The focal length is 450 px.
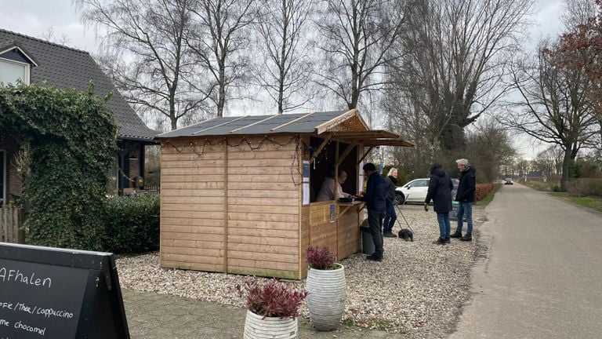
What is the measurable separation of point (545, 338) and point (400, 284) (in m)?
2.38

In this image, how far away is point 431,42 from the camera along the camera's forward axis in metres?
27.1

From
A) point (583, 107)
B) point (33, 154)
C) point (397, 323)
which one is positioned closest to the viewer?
point (397, 323)

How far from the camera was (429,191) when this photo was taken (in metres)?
10.4

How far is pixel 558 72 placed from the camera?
114 feet

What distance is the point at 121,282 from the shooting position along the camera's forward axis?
670 centimetres

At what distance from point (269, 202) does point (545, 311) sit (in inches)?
154

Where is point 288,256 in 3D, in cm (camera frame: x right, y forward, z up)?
(-19, 664, -130)

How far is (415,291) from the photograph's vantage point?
250 inches

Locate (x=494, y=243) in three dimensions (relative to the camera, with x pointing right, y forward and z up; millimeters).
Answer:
(4773, 11047, -1830)

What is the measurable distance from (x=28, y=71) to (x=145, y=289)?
12.3 metres

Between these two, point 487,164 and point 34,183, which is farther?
point 487,164

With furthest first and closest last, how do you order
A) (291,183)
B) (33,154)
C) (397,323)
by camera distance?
1. (33,154)
2. (291,183)
3. (397,323)

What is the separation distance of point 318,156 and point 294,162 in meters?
2.57

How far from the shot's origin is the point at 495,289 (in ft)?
21.5

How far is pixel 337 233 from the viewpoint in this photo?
26.2 feet

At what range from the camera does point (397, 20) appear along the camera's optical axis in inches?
974

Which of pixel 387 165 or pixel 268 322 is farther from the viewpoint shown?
pixel 387 165

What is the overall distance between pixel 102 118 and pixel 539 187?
5826cm

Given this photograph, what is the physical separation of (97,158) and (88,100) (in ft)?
3.62

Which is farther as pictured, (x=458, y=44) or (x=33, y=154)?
(x=458, y=44)

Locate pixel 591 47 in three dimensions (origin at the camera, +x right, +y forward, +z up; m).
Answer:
(11.38, 17.52, 4.77)

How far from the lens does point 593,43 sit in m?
16.4
